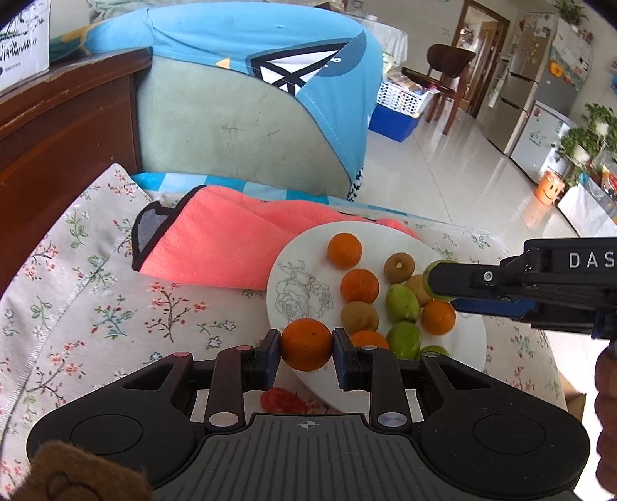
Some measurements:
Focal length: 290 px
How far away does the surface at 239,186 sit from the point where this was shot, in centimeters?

About 36.4 centimeters

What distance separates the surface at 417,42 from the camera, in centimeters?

About 300.9 centimeters

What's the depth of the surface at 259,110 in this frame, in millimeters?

About 310 millimeters

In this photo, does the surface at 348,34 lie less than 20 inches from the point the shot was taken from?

Yep

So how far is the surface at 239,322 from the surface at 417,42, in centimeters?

About 459.8 centimeters

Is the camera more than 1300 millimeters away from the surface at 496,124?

Yep

